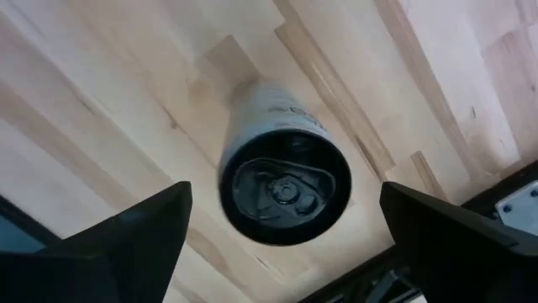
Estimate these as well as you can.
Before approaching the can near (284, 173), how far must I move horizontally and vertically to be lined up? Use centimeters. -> To aim the arm at the can near (284, 173), jog it 0.4cm left and 0.8cm up.
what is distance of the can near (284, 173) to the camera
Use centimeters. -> The z-distance from the camera to the can near (284, 173) is 11.0cm.
